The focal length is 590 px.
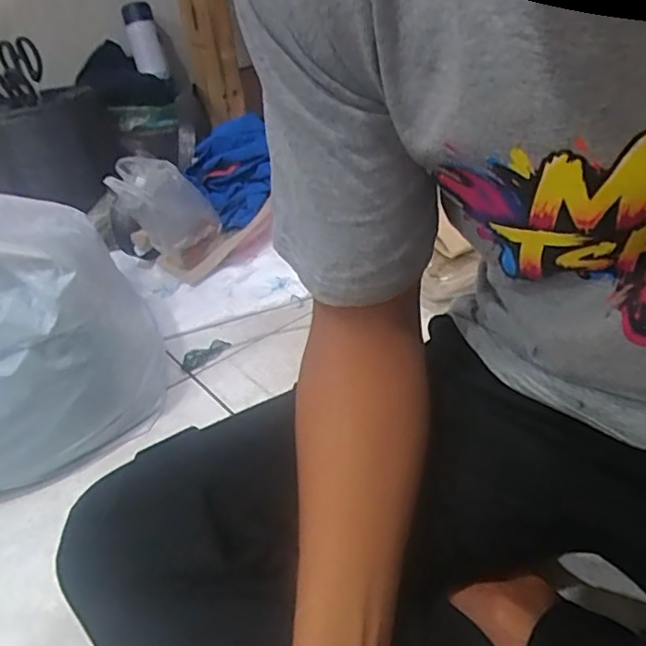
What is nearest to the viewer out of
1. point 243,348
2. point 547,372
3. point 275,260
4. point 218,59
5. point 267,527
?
point 267,527

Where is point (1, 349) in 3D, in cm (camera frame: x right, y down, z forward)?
(-31.3, 2.6, 57.3)

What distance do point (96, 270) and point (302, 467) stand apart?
0.393 meters

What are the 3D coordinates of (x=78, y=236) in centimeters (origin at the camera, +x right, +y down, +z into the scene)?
(-27.8, -9.8, 67.2)

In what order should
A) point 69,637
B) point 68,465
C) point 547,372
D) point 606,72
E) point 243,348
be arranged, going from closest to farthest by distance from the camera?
point 606,72 < point 547,372 < point 69,637 < point 68,465 < point 243,348

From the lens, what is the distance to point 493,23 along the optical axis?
8.54 inches

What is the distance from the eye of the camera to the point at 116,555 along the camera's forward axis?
0.361 metres

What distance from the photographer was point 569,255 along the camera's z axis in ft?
0.944

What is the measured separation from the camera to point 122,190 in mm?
875

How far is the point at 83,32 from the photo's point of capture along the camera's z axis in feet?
3.683

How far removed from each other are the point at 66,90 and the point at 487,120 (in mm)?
1040

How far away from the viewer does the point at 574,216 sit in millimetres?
256

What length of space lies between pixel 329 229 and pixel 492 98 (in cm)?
13.3

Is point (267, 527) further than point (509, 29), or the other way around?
point (267, 527)

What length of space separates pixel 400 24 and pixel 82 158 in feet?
3.159

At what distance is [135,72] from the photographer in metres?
1.239

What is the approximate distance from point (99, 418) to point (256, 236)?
1.435 ft

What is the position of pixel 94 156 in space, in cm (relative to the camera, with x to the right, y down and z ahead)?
(-42.3, -30.8, 109.3)

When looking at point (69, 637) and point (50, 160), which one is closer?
point (69, 637)

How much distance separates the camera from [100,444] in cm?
69.0

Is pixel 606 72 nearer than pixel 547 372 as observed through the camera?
Yes

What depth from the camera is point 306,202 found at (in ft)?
1.148

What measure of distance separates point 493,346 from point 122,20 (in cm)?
110.7
